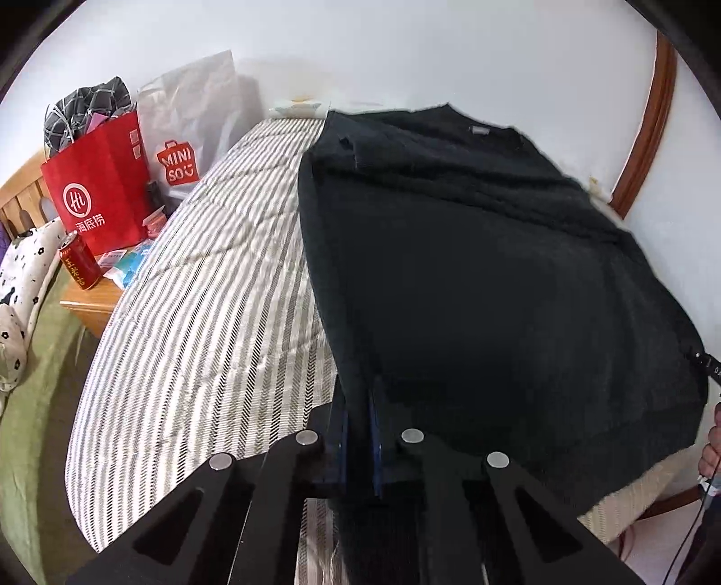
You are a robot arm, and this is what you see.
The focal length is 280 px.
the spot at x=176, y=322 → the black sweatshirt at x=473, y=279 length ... 7.9 in
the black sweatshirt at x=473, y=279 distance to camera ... 7.0 in
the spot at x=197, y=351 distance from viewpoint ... 5.7 in
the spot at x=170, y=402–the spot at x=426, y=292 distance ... 6.5 in
